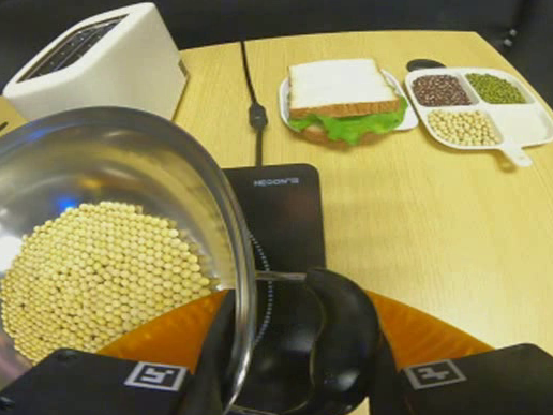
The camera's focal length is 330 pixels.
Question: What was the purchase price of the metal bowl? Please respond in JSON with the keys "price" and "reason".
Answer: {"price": null, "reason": "The purchase price cannot be determined from a photo."}

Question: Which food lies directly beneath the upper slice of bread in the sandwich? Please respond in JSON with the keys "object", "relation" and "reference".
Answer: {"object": "green lettuce", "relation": "under", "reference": "upper slice of bread"}

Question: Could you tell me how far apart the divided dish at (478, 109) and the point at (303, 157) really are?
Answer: 202 mm

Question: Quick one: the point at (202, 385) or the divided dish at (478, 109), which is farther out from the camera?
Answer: the divided dish at (478, 109)

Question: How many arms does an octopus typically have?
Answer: Eight arms

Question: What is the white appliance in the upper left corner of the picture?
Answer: It is a toaster.

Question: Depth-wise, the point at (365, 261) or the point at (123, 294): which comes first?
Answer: the point at (123, 294)

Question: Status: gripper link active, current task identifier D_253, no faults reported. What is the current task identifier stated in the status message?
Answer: D_253

